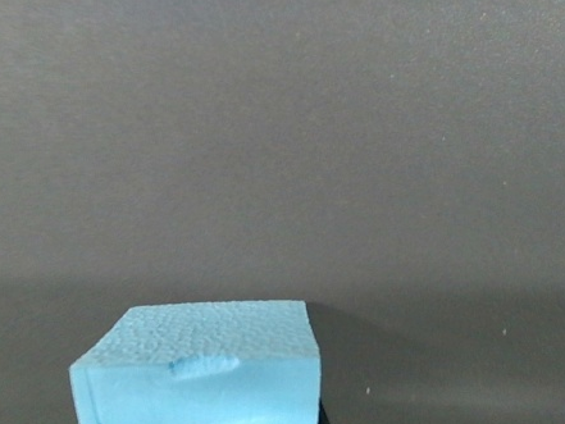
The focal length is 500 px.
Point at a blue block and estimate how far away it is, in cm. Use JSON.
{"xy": [197, 395], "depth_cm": 11.9}
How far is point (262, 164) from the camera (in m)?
0.170
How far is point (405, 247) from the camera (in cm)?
17.1
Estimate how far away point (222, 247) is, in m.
0.174
